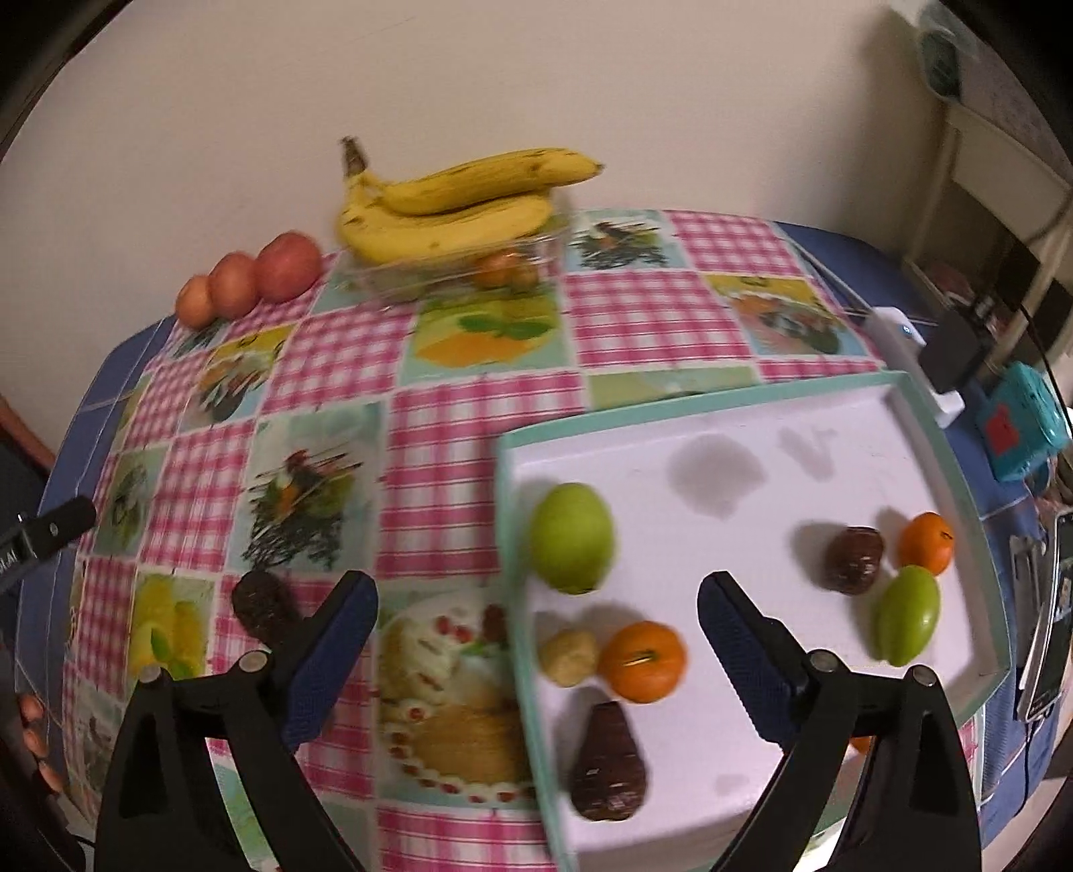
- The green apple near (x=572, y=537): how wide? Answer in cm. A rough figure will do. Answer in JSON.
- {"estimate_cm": 4}
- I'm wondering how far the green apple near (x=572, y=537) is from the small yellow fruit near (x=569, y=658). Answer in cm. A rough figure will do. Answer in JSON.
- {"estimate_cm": 5}
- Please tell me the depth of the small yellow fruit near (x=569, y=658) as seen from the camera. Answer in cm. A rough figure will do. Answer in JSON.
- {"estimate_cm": 15}
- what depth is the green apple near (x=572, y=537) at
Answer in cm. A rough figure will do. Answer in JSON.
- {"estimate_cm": 17}
